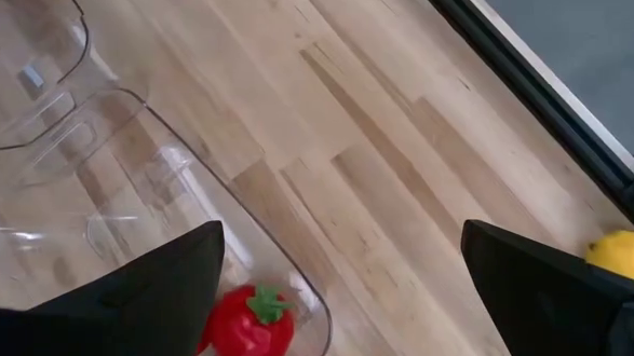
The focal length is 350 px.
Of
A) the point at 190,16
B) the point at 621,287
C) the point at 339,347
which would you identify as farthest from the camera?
the point at 190,16

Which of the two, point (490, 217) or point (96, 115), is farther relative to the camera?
point (96, 115)

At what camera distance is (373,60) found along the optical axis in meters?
0.36

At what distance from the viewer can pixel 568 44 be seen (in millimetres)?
1177

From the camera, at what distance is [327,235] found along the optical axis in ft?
1.11

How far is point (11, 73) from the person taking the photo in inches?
15.44

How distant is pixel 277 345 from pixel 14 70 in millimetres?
419

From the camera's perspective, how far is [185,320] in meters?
0.08

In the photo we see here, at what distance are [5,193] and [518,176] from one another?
0.53 metres

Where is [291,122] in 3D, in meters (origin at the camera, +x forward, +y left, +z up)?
(0.358, 0.026, 0.057)

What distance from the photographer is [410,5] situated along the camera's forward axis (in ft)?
1.20

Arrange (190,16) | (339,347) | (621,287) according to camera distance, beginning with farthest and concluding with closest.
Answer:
(190,16) > (339,347) > (621,287)

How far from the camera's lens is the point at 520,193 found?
329 mm

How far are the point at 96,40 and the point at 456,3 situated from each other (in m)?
0.39

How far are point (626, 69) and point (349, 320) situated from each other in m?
1.39

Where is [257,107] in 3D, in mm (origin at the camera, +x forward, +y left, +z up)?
(363, 62, 74)

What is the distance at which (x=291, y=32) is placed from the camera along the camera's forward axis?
0.37 m

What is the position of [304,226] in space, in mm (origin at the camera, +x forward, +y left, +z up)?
(342, 13, -47)

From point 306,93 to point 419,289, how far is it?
0.728 feet

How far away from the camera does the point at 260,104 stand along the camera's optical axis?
0.36 metres

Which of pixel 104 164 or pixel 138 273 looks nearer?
pixel 138 273

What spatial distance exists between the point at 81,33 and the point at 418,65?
14.78 inches

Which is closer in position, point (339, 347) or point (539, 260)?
point (539, 260)
